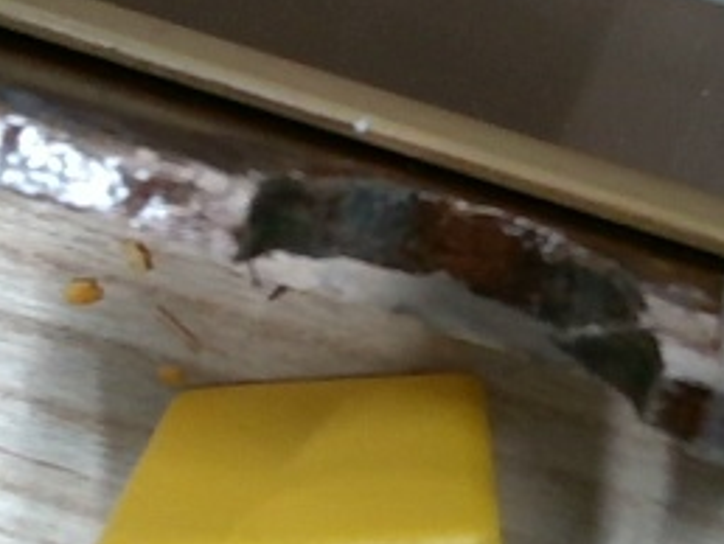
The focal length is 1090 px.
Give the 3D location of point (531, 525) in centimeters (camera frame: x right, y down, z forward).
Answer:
(2.8, 4.2, 18.2)

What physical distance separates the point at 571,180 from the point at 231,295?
6.9 centimetres

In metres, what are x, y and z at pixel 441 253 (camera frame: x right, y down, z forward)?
(0.008, -0.002, 0.112)

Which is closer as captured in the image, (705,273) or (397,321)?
(705,273)

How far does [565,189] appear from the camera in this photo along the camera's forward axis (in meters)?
0.12

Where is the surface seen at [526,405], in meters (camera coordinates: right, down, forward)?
(0.026, 0.021, 0.175)

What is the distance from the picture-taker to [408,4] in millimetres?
267

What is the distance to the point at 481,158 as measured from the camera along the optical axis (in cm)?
12.0

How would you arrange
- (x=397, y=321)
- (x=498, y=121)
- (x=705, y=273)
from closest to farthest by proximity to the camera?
(x=705, y=273)
(x=397, y=321)
(x=498, y=121)

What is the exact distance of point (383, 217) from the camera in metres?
0.11

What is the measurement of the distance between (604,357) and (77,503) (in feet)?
0.36

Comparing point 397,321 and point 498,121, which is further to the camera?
point 498,121

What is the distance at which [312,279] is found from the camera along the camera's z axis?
11.2cm

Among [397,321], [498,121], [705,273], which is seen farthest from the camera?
[498,121]

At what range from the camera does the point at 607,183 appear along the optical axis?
12.7 centimetres

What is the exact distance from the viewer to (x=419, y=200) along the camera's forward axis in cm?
11.0

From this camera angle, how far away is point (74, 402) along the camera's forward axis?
180 mm

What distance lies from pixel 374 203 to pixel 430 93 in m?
0.17

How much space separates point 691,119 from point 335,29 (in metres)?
0.09

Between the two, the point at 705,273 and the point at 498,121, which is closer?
the point at 705,273

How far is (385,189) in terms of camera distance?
0.11 m

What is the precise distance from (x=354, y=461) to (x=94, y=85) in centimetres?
6.5

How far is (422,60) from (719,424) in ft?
0.61
